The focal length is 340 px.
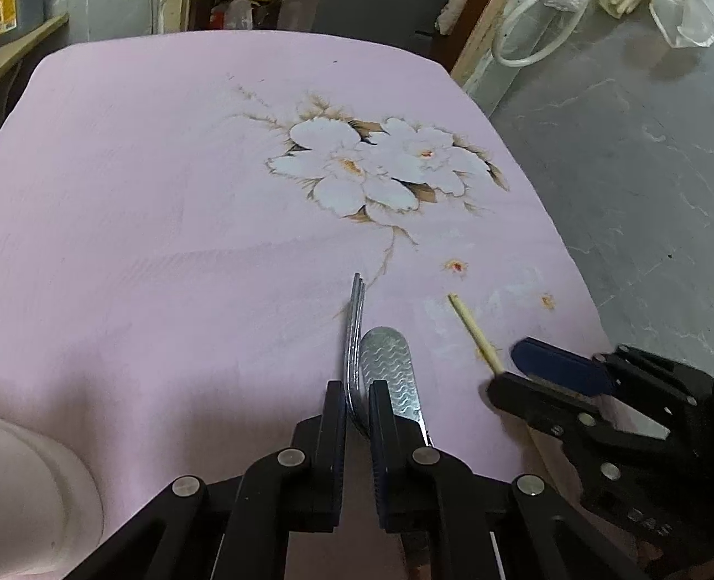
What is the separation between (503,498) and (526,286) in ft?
0.525

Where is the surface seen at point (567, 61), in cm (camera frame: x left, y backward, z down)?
(-48.9, -54.6, -54.2)

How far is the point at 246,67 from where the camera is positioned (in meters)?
0.245

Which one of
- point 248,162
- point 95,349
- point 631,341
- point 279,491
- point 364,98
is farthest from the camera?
point 631,341

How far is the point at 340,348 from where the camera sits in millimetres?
144

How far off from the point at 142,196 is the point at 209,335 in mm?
93

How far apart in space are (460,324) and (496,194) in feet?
0.440

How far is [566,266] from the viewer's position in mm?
231

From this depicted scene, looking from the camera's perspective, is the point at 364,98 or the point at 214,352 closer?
the point at 214,352

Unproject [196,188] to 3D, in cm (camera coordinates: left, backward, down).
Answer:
(8.8, -16.7, -5.6)

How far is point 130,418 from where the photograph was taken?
0.340ft

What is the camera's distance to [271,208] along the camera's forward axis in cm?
17.4

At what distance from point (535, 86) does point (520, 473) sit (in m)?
0.881

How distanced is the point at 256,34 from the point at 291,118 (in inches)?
6.50

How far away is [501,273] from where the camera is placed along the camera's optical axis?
196mm

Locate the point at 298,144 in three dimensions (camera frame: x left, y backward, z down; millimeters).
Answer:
(38, -210, -97)

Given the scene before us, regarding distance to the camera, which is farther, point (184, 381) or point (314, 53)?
point (314, 53)

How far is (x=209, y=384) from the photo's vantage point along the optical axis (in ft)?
0.396

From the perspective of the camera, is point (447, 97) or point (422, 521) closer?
point (422, 521)

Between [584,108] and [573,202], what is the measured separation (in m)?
0.226

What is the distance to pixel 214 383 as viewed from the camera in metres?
0.121

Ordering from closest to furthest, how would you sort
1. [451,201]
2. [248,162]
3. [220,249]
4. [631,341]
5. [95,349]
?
[95,349], [220,249], [248,162], [451,201], [631,341]

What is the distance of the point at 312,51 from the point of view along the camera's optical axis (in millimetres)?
285
